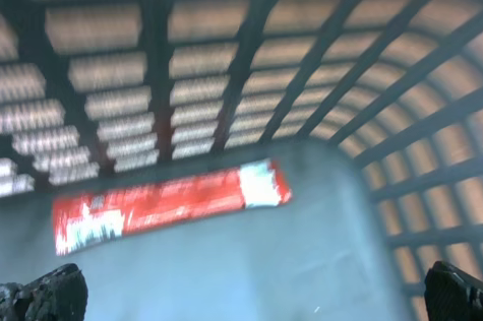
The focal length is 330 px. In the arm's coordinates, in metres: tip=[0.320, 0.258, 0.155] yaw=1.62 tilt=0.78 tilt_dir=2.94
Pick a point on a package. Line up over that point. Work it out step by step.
Package: pixel (97, 218)
Going straight down, the gripper lands at: (205, 272)
Gap right in the picture ~ -0.072 m
Gap up in the picture ~ 0.033 m
Picture right, in the arm's axes = (cos(yaw), sin(yaw)) = (cos(1.62), sin(1.62)) = (-0.049, 0.999)
Picture up, in the arm's axes = (-sin(yaw), cos(yaw)) = (-0.999, -0.049)
Move = gap right * picture right + gap up * picture up = -0.072 * (-0.049, 0.999) + 0.033 * (-0.999, -0.049) = (-0.029, -0.074) m
New position = tip + move = (0.320, 0.258) + (-0.029, -0.074) = (0.291, 0.184) m
Distance to move = sqrt((-0.029)**2 + (-0.074)**2) = 0.079 m
Lined up to begin with (within 0.02 m)? 0.079 >= 0.02, so no
